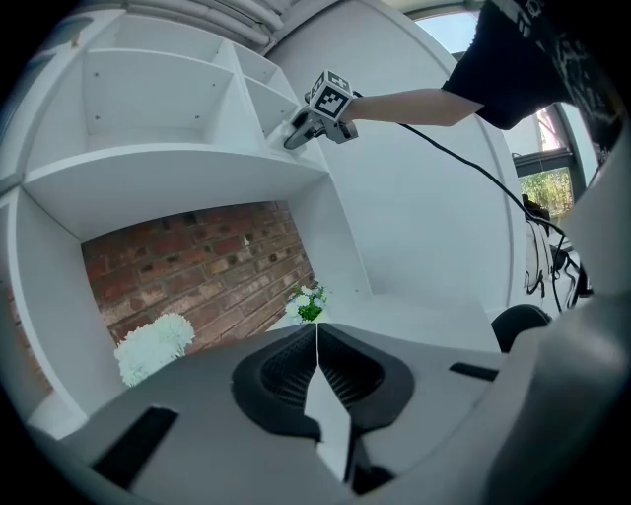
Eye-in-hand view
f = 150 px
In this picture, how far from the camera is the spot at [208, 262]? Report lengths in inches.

16.4 in.

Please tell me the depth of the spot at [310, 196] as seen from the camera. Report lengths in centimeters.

About 57.8 cm.

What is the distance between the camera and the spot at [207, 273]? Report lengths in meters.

Somewhere near 0.408 m.

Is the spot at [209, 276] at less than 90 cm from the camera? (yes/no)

Yes.

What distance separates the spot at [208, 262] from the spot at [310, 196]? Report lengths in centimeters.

~44.2 cm

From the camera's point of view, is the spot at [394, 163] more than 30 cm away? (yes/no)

Yes.

